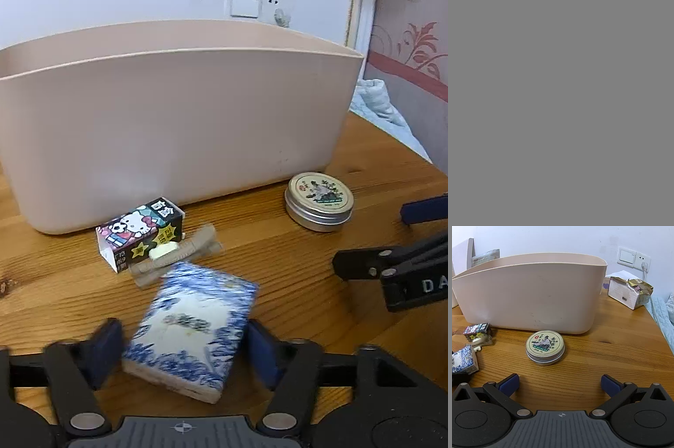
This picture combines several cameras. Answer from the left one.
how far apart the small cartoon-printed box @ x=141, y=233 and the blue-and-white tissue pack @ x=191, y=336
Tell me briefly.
About 2.9 inches.
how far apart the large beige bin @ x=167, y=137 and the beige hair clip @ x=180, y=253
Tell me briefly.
About 2.7 inches.
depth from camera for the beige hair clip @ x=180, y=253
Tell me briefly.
The beige hair clip @ x=180, y=253 sits about 7.7 inches away.
